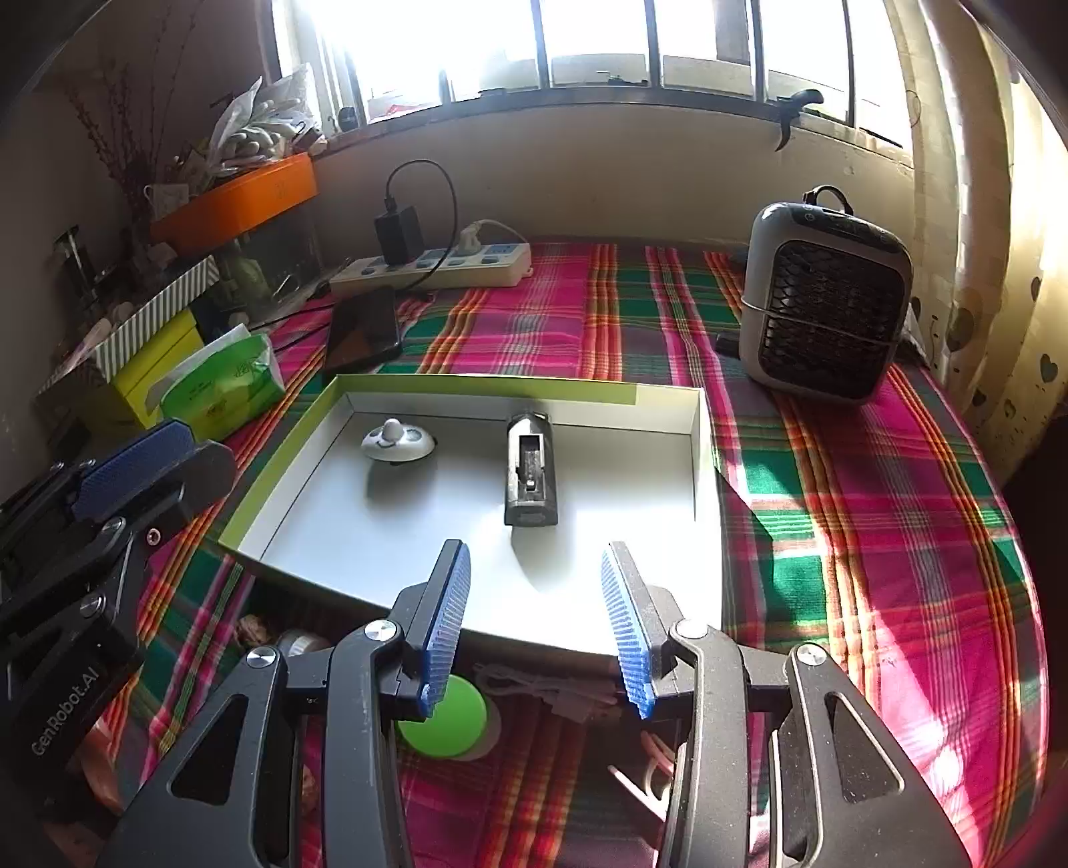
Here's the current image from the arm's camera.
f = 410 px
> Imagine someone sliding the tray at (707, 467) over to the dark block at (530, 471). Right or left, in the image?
left
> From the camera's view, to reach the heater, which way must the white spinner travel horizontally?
right
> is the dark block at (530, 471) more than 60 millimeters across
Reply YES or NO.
NO
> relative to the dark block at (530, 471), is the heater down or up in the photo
up
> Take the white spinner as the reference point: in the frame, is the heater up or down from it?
up
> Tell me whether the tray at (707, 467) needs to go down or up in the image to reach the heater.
up
